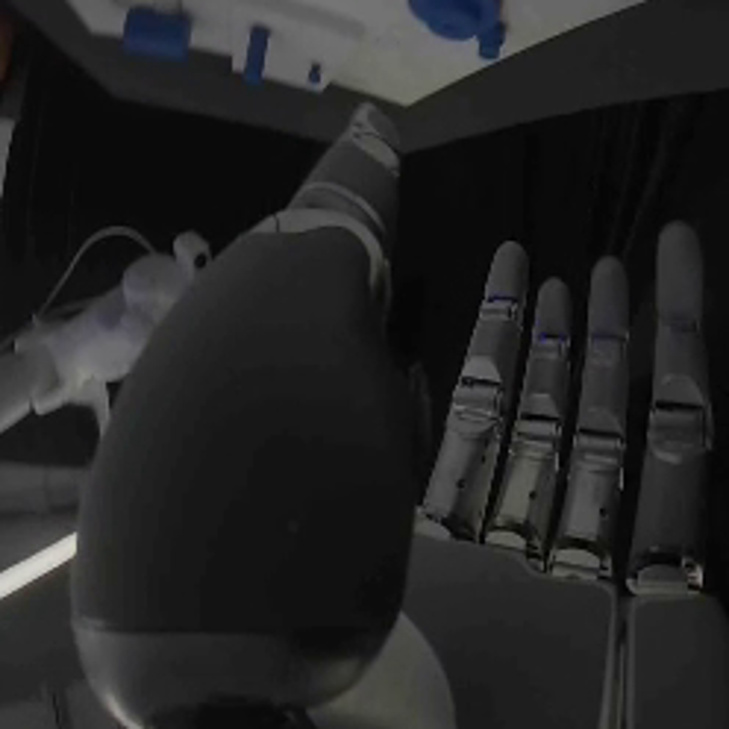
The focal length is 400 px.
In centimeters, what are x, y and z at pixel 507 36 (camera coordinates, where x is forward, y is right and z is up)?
(22.2, 9.5, 17.7)

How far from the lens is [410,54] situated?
11.46 inches

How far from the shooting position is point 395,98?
0.396 meters

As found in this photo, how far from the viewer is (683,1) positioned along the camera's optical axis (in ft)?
0.406

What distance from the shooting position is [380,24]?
257 mm

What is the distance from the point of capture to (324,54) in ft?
1.005

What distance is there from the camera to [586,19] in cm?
17.4

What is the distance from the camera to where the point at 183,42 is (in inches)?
11.50

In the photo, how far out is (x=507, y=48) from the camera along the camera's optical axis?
0.235 meters

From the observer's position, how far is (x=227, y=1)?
0.256 m
